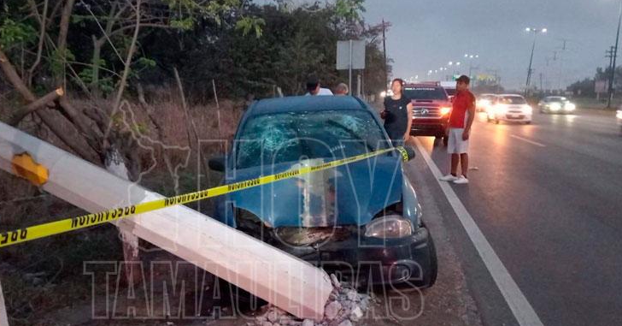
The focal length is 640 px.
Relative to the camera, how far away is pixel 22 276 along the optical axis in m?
5.18

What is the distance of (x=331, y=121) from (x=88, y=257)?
2.70 m

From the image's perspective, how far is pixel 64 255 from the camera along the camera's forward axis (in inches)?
222

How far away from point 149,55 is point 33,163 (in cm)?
1798

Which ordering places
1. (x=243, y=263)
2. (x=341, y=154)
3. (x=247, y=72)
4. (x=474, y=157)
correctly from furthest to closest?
(x=247, y=72), (x=474, y=157), (x=341, y=154), (x=243, y=263)

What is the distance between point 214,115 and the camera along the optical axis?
15184 millimetres

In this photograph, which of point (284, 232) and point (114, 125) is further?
point (114, 125)

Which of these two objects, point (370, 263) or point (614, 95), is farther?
point (614, 95)

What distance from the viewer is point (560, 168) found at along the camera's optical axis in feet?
41.6

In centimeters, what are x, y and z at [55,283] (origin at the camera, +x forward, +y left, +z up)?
(519, 213, -100)

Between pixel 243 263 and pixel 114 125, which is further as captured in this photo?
pixel 114 125

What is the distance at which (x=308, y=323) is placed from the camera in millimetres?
4214

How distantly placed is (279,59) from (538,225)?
15221 millimetres

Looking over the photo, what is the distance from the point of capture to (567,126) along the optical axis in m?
27.6

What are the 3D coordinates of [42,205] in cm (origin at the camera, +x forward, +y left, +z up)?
(704, 303, -48)

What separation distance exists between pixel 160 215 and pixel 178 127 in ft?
26.0

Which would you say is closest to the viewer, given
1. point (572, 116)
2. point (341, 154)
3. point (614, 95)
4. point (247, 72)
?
point (341, 154)

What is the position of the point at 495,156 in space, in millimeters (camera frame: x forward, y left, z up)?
(15136, -4291, 154)

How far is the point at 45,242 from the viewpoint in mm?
5961

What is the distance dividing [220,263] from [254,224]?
634mm

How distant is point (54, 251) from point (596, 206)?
6915mm

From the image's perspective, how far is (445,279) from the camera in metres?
5.58

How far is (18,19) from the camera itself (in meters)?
6.80
